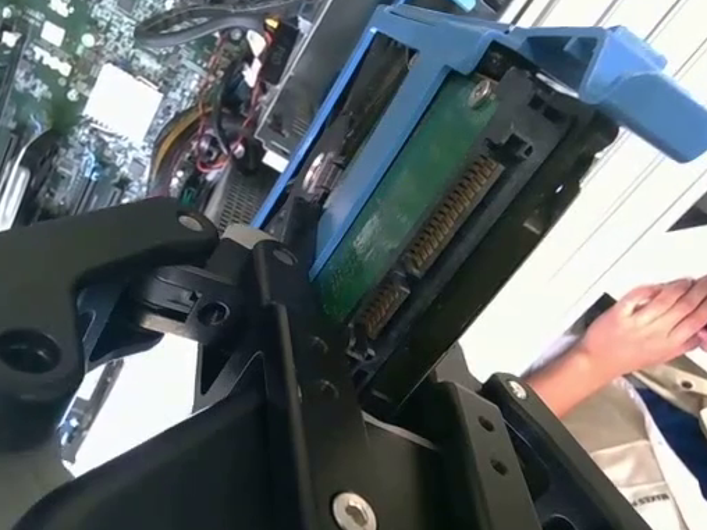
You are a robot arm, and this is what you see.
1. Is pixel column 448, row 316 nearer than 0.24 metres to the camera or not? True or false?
true
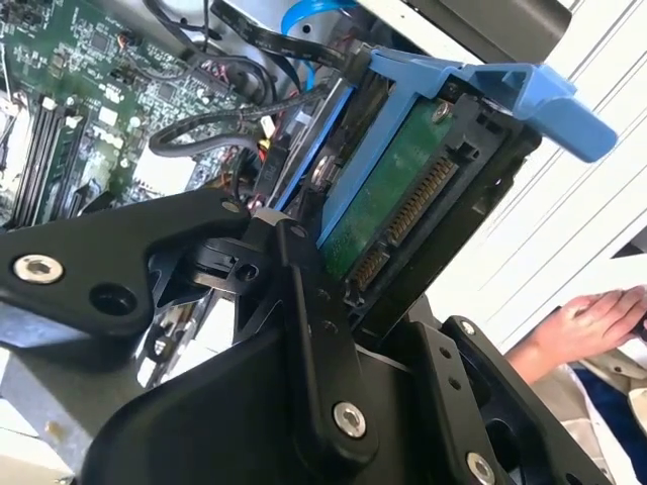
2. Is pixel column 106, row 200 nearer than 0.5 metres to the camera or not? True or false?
true
